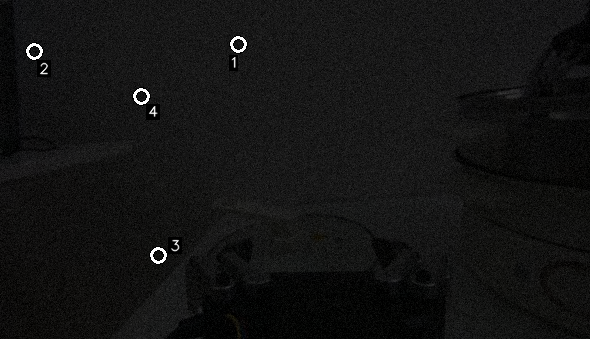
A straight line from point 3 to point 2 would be 565 mm long.
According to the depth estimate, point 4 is 689 mm from the camera.
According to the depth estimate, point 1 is 629 mm from the camera.
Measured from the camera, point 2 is 689 mm away.
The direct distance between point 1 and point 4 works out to 260 mm.
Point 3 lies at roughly 817 mm from the camera.
